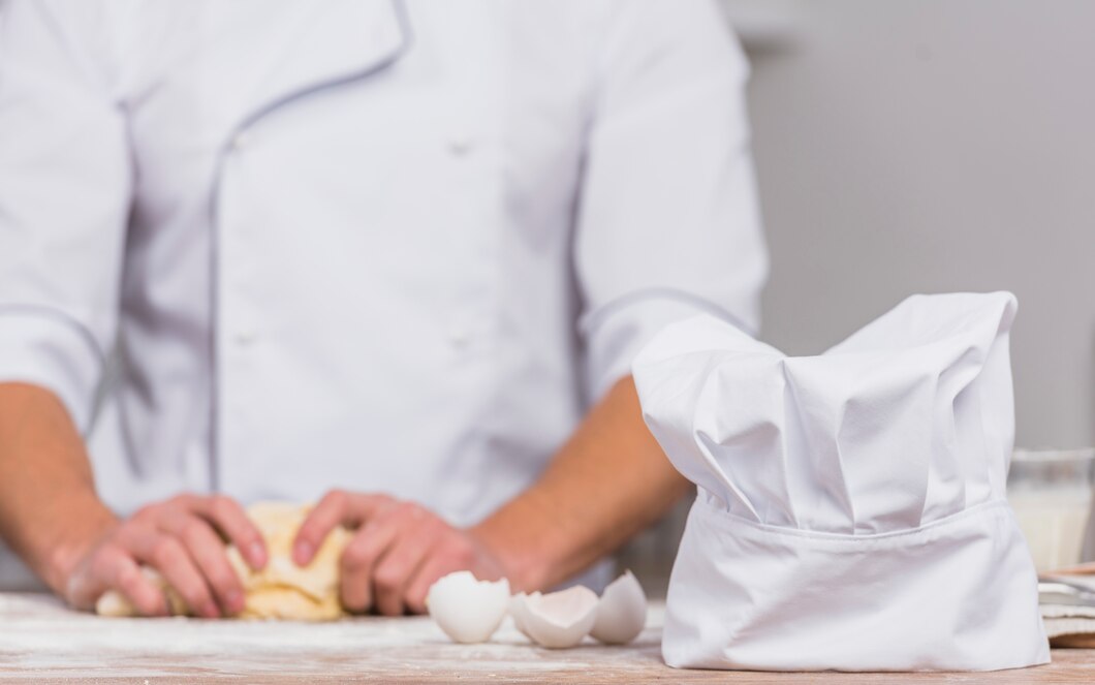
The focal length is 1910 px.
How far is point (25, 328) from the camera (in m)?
1.771
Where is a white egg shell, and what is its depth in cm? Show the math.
Location: (468, 606)
Endpoints: (426, 601), (507, 609)
Span in pixels = sqrt((507 - 426)**2 + (609 - 601)**2) = 81 px
Actual span ~ 5.3 cm
Distance = focal length * actual span / span in pixels = 1910 * 5.3 / 81 = 125.0 cm
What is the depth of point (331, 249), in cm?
180.0
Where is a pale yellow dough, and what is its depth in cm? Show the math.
Location: (275, 577)
Endpoints: (95, 605), (339, 559)
Span in pixels = sqrt((339 - 95)**2 + (605 - 559)**2) = 248 px
Actual span ~ 18.8 cm
Distance = focal length * actual span / span in pixels = 1910 * 18.8 / 248 = 144.8 cm
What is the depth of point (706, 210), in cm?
187.0
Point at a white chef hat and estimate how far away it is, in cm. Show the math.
Location: (846, 497)
Endpoints: (633, 368), (1043, 631)
Span in pixels = sqrt((1043 - 633)**2 + (631 - 368)**2) = 487 px
Actual span ~ 27.5 cm
Distance = focal length * actual span / span in pixels = 1910 * 27.5 / 487 = 107.9 cm
